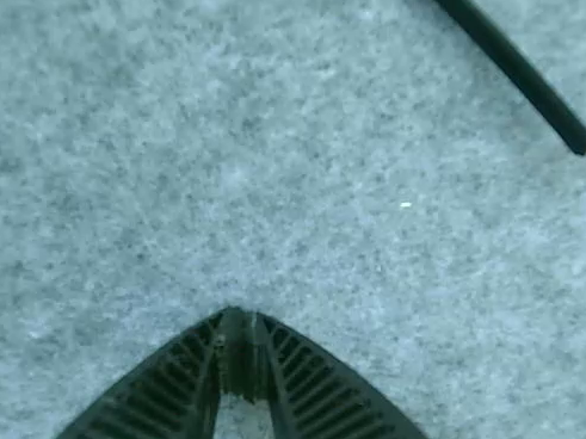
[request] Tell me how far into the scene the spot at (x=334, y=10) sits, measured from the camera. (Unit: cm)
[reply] Close to 10.8 centimeters.
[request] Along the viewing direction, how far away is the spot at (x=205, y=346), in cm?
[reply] It's roughly 10.6 centimeters from the lens.
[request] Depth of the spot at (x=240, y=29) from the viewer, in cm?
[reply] That's 10.8 centimeters.
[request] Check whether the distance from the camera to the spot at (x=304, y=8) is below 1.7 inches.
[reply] no
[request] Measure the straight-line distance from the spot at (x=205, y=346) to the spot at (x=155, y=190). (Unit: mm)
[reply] It comes to 34 millimeters.
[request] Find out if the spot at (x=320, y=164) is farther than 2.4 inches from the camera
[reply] yes
